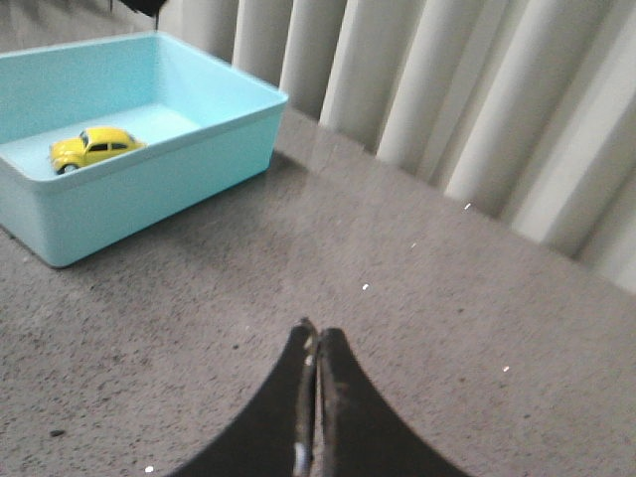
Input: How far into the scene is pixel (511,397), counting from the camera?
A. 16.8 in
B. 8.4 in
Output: A
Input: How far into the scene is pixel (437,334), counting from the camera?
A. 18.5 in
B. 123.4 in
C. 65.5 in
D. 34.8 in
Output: A
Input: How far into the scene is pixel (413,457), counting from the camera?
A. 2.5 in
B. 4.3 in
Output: A
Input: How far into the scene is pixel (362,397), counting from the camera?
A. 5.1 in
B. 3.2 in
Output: B
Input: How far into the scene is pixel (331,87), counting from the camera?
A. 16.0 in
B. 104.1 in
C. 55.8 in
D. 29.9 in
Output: D
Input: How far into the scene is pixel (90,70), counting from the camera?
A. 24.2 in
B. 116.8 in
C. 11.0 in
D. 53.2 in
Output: A
